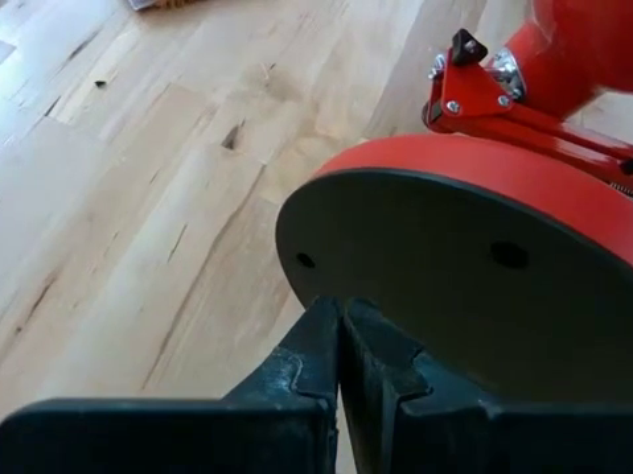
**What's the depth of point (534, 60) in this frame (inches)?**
6.9 inches

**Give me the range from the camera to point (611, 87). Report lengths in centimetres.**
16.6 centimetres

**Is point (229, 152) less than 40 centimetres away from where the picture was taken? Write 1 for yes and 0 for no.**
1

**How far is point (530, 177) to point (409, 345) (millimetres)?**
50 millimetres

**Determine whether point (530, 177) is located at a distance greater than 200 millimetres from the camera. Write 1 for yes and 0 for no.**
0

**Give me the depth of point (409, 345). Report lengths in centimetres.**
7.6 centimetres

